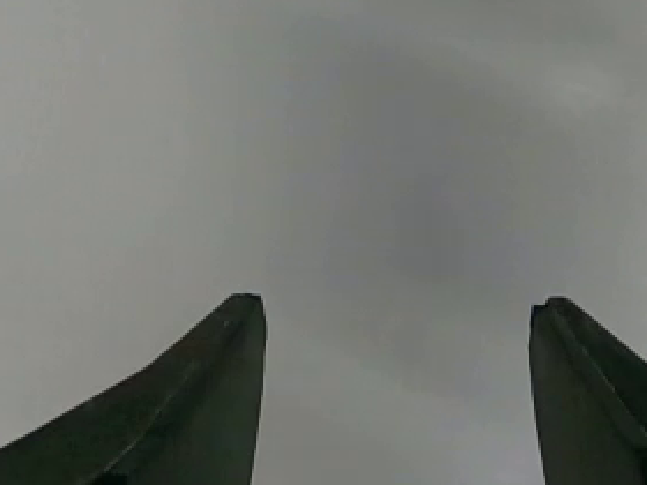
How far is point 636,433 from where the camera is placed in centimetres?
8.8

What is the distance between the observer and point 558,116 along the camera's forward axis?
0.257 m

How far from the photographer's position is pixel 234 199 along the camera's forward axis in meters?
0.294

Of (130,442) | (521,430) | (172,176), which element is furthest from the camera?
(172,176)

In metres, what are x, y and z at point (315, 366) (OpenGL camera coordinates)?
(-0.002, -0.039, -0.295)

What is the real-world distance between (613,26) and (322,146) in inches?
3.71

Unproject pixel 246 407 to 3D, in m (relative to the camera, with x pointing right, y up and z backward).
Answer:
(-0.011, -0.024, -0.134)

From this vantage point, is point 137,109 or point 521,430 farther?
point 137,109

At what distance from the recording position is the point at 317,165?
0.284 meters

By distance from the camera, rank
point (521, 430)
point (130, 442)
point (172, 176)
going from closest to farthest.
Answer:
1. point (130, 442)
2. point (521, 430)
3. point (172, 176)

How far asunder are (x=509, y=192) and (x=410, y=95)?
0.042m

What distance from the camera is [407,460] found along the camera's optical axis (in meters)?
0.291

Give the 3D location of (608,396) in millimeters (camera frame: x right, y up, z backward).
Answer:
(31, -17, -98)

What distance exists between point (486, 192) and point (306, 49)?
0.071 metres

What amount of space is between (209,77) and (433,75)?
7.3 centimetres

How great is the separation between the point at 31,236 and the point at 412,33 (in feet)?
0.491

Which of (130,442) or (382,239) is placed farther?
(382,239)

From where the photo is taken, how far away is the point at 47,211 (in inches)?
12.51

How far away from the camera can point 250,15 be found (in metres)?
0.283

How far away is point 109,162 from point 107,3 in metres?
0.052

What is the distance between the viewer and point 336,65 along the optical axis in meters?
0.276

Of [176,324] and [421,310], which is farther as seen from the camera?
[176,324]

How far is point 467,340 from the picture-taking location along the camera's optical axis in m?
0.277
